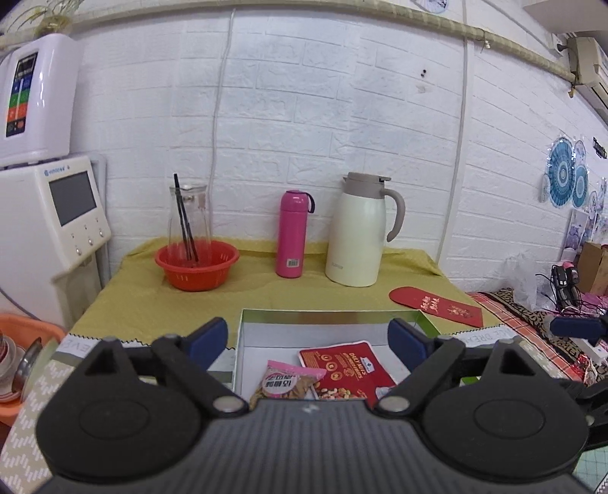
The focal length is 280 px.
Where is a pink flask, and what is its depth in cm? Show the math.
Location: (294, 203)
Edge pixels: (288, 278), (299, 190)
Span in the image = sqrt((299 - 288)^2 + (278 - 190)^2) = 89 px
Real span ≈ 20.3 cm
Distance from the camera = focal length * real span / span in the image = 280 * 20.3 / 89 = 63.9 cm
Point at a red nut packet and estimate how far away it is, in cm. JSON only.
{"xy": [355, 374], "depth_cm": 35.0}
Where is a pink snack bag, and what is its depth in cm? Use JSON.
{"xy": [285, 381], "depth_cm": 29.9}
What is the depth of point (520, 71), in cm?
66.2
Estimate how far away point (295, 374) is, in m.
0.320
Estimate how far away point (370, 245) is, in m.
0.639
